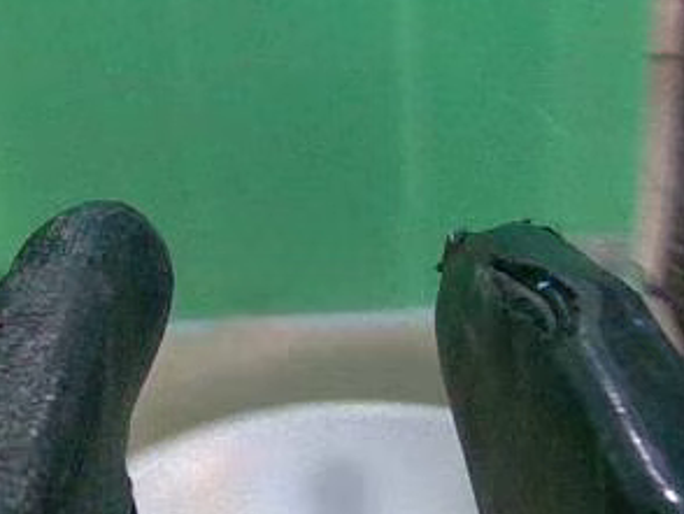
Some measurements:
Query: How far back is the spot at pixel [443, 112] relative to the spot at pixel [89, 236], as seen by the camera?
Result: 25.7 centimetres
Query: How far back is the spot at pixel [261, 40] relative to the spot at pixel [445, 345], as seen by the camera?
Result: 22.8 centimetres
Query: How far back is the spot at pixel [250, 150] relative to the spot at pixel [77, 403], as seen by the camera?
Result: 28.5 centimetres
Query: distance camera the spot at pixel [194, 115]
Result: 34.6 centimetres
